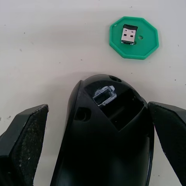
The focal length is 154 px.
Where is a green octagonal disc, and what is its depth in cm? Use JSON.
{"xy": [134, 37], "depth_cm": 13.6}
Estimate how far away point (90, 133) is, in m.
0.08
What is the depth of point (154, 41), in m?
0.14
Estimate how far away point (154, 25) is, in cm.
14.6
